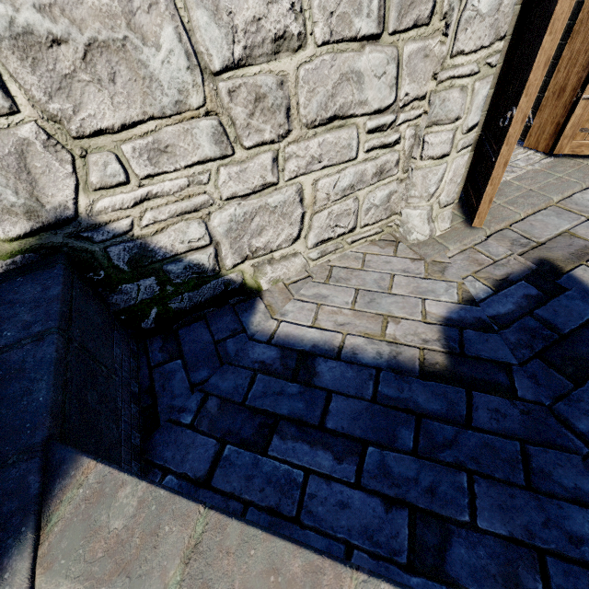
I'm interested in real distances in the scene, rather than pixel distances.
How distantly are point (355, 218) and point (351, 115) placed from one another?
37.3 inches

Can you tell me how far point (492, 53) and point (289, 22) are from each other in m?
1.57

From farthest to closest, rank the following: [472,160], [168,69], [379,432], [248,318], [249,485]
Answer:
[472,160] → [248,318] → [379,432] → [249,485] → [168,69]

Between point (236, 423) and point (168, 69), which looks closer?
point (168, 69)

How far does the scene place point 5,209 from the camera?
166cm

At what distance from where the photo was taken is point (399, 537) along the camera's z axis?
61.9 inches

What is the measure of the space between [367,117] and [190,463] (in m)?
2.84

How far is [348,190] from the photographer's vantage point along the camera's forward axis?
2.69 metres

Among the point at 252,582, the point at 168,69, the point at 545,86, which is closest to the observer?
the point at 252,582

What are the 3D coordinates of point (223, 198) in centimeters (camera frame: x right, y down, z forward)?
(-53, -72, 220)

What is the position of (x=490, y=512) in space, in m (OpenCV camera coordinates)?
(1.07, 1.19, 1.60)

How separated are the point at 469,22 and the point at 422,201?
1299 mm

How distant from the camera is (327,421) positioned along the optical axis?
79.8 inches

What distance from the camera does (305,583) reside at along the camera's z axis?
0.75 m

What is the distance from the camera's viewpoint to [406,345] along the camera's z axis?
2.35 m

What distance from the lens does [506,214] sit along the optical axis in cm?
331

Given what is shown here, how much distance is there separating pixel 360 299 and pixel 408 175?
133 centimetres

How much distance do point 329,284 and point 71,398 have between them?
2.14 m

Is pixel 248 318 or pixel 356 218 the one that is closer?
pixel 248 318

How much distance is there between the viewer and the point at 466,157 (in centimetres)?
274

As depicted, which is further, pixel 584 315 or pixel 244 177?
pixel 584 315

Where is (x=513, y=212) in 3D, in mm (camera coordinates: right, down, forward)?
(2473, -932, 3332)

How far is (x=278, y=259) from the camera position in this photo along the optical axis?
283 cm
